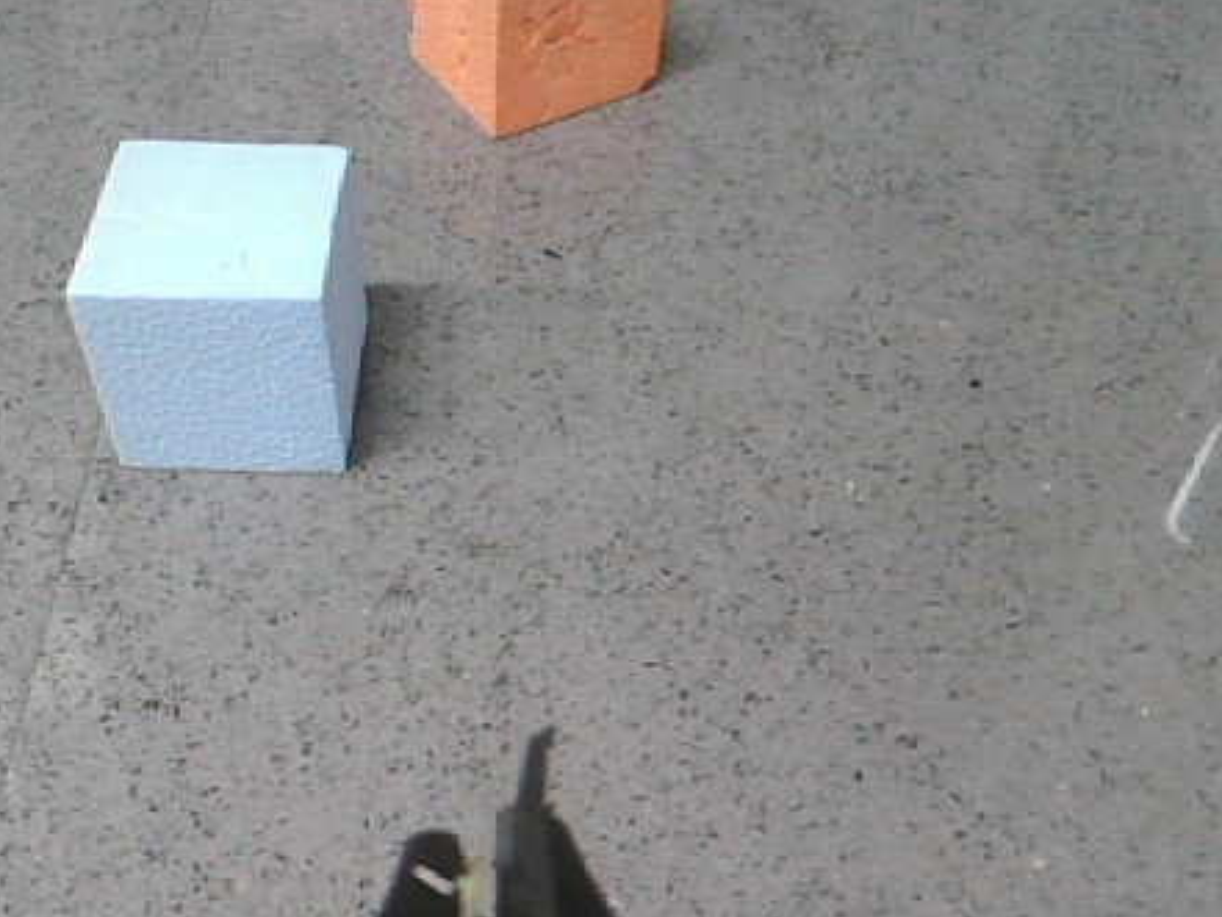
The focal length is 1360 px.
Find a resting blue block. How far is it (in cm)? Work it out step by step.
Position in the image: (217, 306)
Endpoints: (216, 145), (216, 466)
Apparent span = 466 − 145 = 321 px
Physical span ≈ 8.1 cm
Depth = focal length × physical span / apparent span = 1360 × 8.1 / 321 = 34.3 cm
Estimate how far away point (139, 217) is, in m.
0.332
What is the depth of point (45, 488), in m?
0.355
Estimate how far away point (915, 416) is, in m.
0.365
